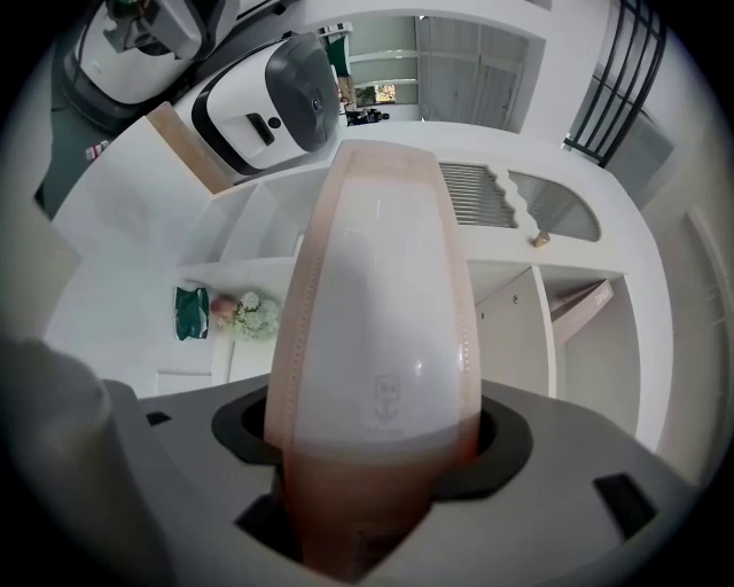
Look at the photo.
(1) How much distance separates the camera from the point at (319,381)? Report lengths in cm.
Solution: 6.9 cm.
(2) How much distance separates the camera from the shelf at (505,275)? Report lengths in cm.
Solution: 23.1 cm.
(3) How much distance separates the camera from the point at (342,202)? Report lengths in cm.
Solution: 9.5 cm.
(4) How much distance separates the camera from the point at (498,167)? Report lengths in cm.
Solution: 26.0 cm.
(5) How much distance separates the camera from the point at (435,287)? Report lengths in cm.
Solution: 8.5 cm.
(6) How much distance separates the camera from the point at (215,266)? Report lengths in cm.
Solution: 30.0 cm.
